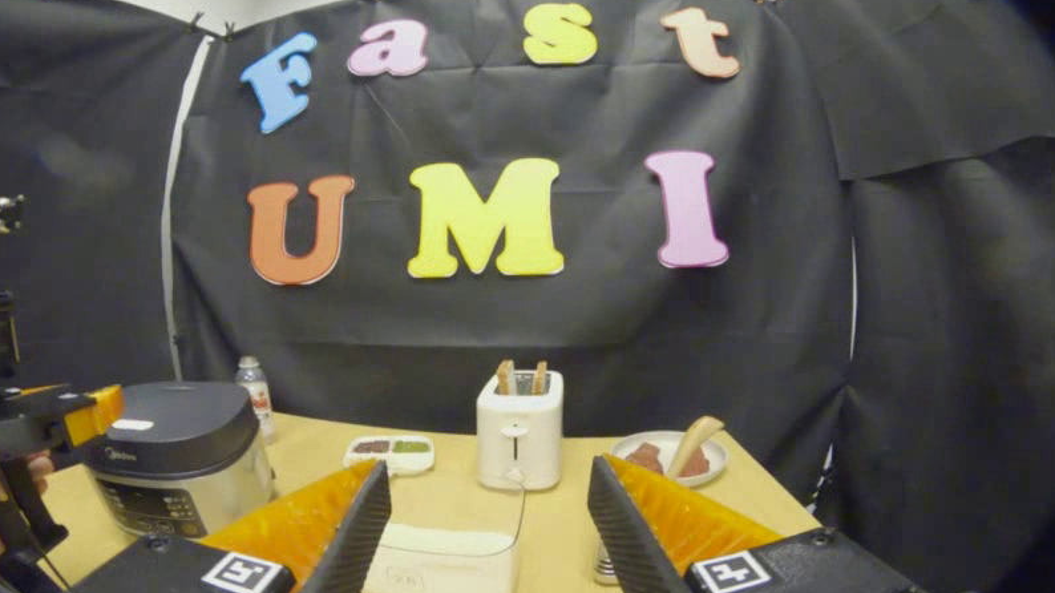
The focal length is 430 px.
6.6 cm wide hole, the white toaster pass or not
Return JSON.
Answer:
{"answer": false}
Figure out whether the white toaster or the wooden spoon seen at <704, 427> is nearer the camera. Return JSON.
Answer:
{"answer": "wooden spoon"}
